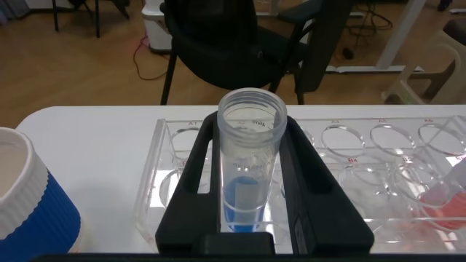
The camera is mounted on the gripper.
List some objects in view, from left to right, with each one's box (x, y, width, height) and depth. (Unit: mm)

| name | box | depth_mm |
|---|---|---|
| blue and white cup | [0, 127, 82, 135] | 138 |
| black office chair | [160, 0, 161, 105] | 725 |
| beige plastic stool | [382, 31, 84, 73] | 1025 |

